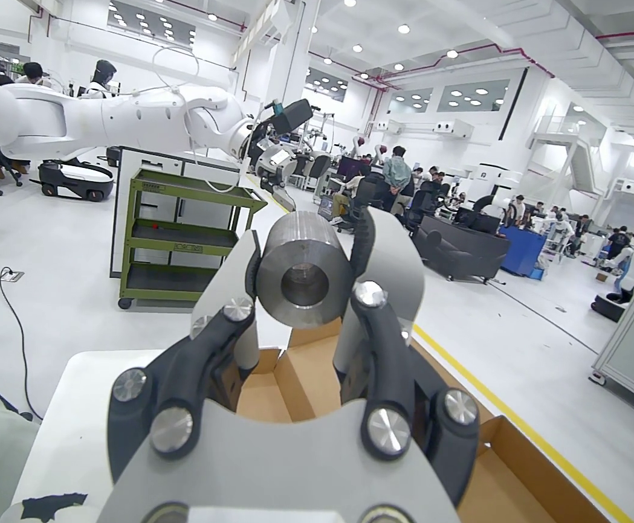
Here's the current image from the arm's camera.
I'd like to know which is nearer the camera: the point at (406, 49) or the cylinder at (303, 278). The cylinder at (303, 278).
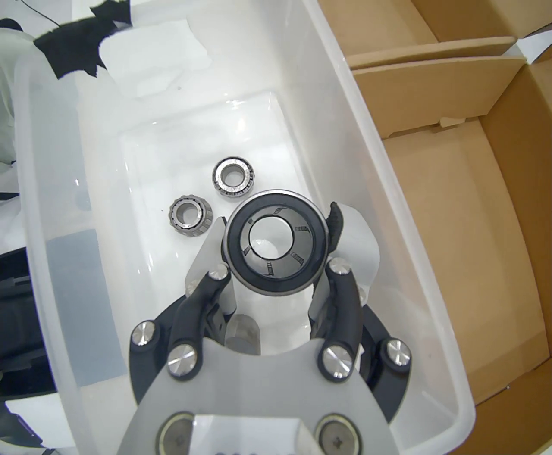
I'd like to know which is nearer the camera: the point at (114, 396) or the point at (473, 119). The point at (114, 396).
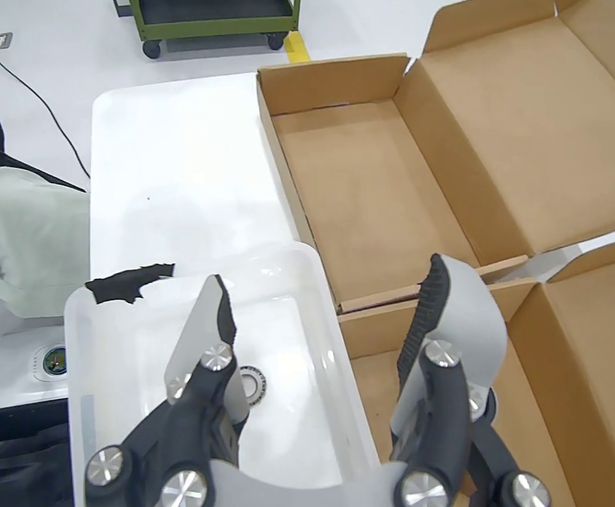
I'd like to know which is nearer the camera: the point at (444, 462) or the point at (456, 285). The point at (444, 462).
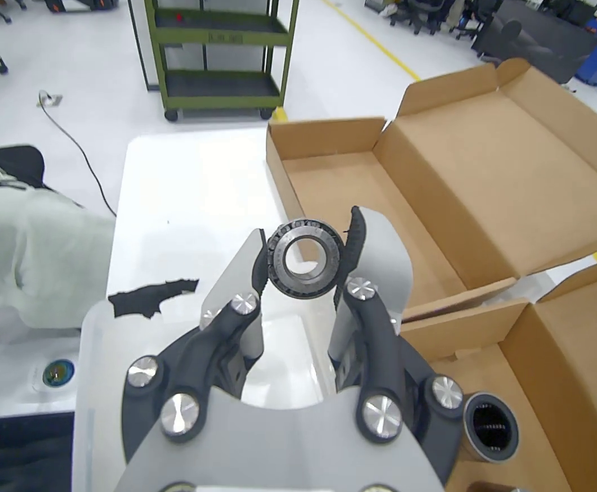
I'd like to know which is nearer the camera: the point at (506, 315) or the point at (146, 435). The point at (146, 435).
